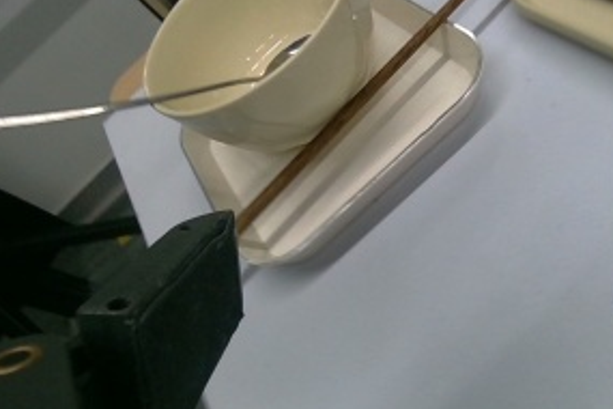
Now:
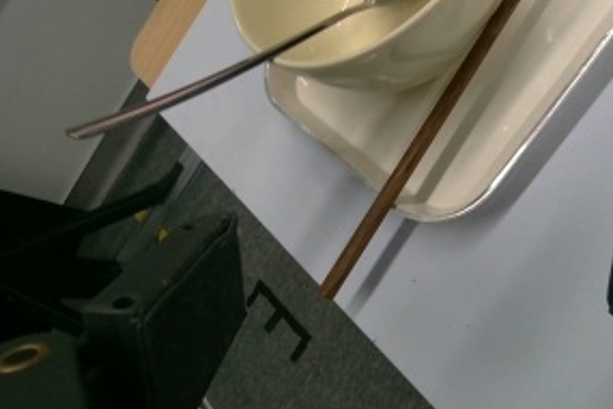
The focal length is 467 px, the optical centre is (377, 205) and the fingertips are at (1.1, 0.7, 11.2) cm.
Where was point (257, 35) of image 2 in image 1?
[154, 87]
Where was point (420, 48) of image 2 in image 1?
[267, 116]
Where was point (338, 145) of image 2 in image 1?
[221, 190]
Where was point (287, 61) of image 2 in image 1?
[167, 108]
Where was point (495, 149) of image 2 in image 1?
[330, 211]
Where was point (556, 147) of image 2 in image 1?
[381, 218]
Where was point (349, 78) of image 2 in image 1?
[218, 132]
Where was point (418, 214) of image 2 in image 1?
[258, 258]
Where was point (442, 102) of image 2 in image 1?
[289, 165]
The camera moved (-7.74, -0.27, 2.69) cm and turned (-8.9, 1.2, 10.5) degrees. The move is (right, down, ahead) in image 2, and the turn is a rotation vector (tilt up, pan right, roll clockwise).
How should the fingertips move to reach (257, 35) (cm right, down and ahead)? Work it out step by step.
Same point in image 1: (154, 87)
Lens distortion: small
Without the rotation = (154, 87) rotated by (8.9, -1.2, -10.5) degrees = (105, 52)
Shift in x = 105 - 257 = -152 px
Pixels from centre = 105 - 377 = -272 px
Depth = (focal length · move right - pixels from centre · move ahead) / shift = (467 · (-7.74) - (-272) · 2.69) / (-152) = (-3614.58 - (-731.68)) / (-152) = -2882.9 / (-152) = 19.0 cm
Right of the camera = (x - centre x) · depth / focal length = (257 - 377) · 19.0 / 467 = -4.9 cm
Down from the camera = (y - centre y) · depth / focal length = (35 - 205) · 19.0 / 467 = -6.9 cm
Offset = (right, down, depth) - fingertips = (-4.9, -6.9, 19.0) - (1.1, 0.7, 11.2) = (-6.0, -7.6, 7.8) cm
Between the fingers? no
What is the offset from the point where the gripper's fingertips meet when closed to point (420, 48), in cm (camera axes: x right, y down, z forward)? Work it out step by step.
Same point in image 1: (267, 116)
Lens distortion: small
Without the rotation = (267, 116) rotated by (8.9, -1.2, -10.5) degrees = (230, 62)
Shift in x = 230 - 420 = -190 px
Pixels from centre = 230 - 377 = -147 px
Depth = (focal length · move right - pixels from centre · move ahead) / shift = (467 · (-7.74) - (-147) · 2.69) / (-190) = (-3614.58 - (-395.43)) / (-190) = -3219.15 / (-190) = 16.9 cm
Right of the camera = (x - centre x) · depth / focal length = (420 - 377) · 16.9 / 467 = 1.6 cm
Down from the camera = (y - centre y) · depth / focal length = (48 - 205) · 16.9 / 467 = -5.7 cm
Offset = (right, down, depth) - fingertips = (1.6, -5.7, 16.9) - (1.1, 0.7, 11.2) = (0.5, -6.4, 5.7) cm
Between the fingers? no
